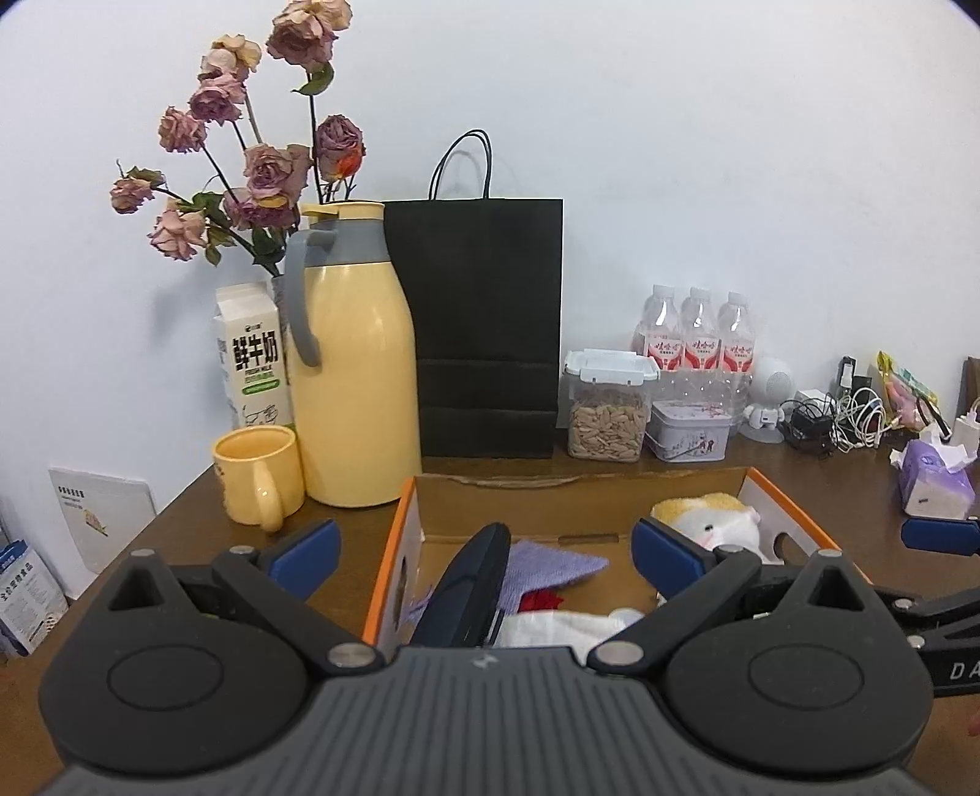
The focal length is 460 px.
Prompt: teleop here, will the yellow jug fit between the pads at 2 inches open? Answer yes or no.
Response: no

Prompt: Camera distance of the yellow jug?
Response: The z-distance from the camera to the yellow jug is 16.3 inches.

